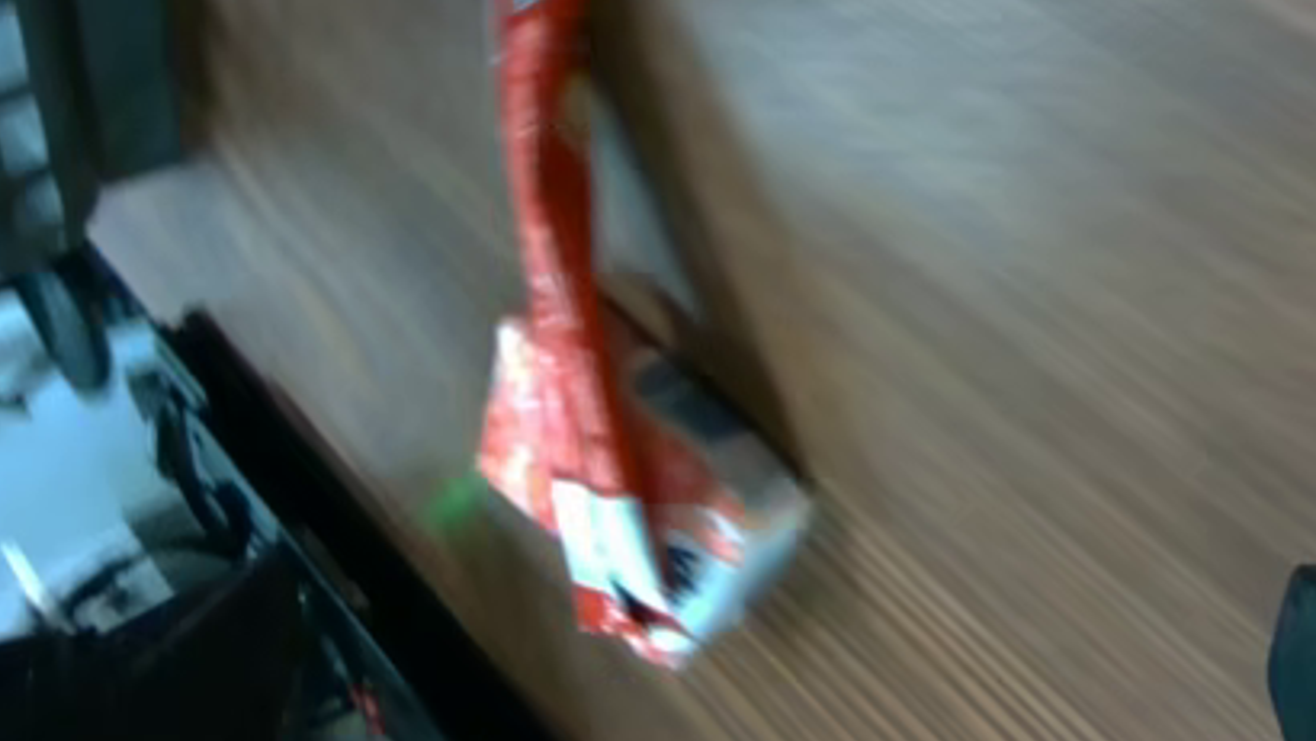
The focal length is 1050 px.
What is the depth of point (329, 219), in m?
0.325
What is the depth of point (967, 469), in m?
0.186
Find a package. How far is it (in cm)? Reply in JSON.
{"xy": [627, 460], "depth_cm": 19.4}
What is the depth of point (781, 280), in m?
0.198
